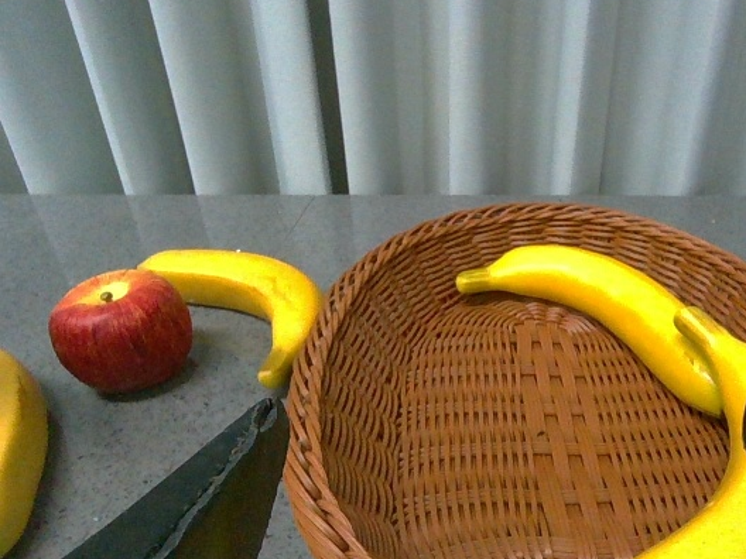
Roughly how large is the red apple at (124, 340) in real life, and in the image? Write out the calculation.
Actual size ≈ 7.2 cm
Endpoints: (102, 274), (140, 388)
Size in the image = √((140 − 102)² + (388 − 274)²) = 120 px
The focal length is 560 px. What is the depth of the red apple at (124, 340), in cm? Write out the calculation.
Depth = focal length × actual size ÷ size in the image = 560 × 7.2 ÷ 120 = 33.6 cm
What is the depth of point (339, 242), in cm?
53.2
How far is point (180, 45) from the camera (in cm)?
56.6
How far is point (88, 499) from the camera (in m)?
0.278
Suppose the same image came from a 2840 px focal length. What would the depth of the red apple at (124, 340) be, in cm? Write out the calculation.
Depth = focal length × actual size ÷ size in the image = 2840 × 7.2 ÷ 120 = 170.4 cm
